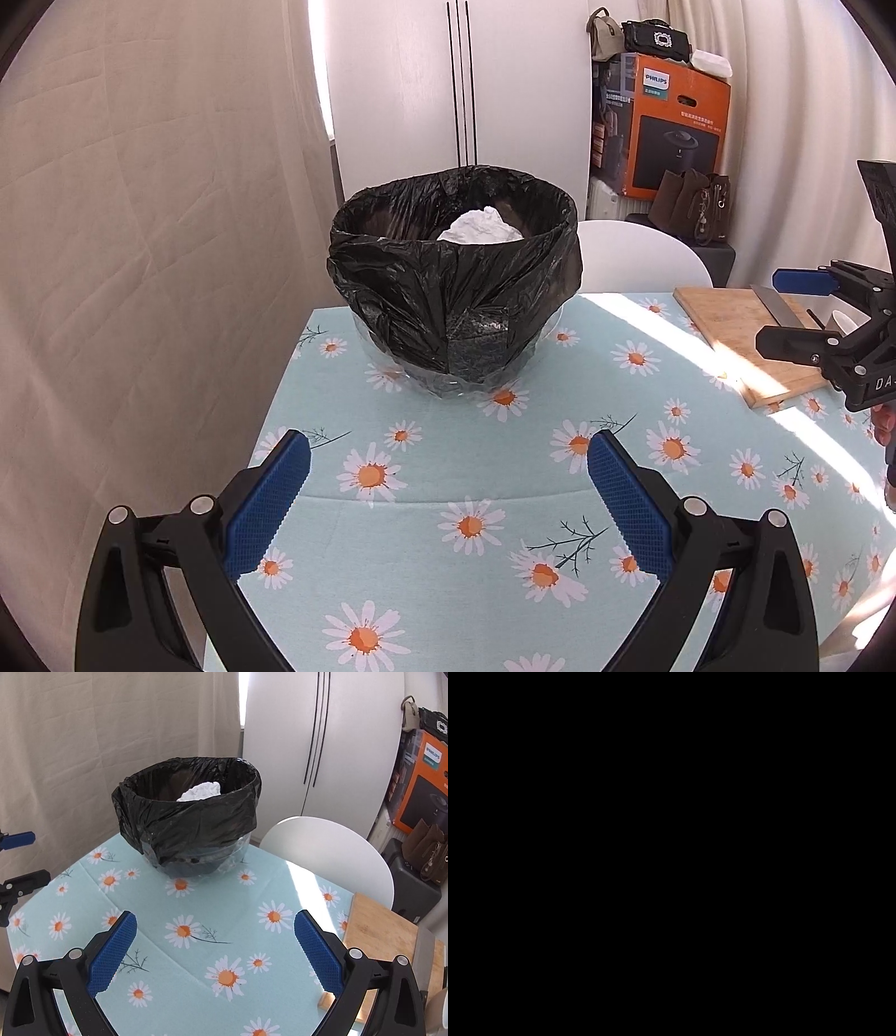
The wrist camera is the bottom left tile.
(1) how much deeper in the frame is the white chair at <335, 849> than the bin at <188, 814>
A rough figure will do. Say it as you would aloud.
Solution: One hundred eighty-eight millimetres.
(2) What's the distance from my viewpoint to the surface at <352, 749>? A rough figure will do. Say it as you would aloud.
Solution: Eight hundred thirty millimetres.
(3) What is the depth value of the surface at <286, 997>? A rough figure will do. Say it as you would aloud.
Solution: Two hundred eighteen millimetres.
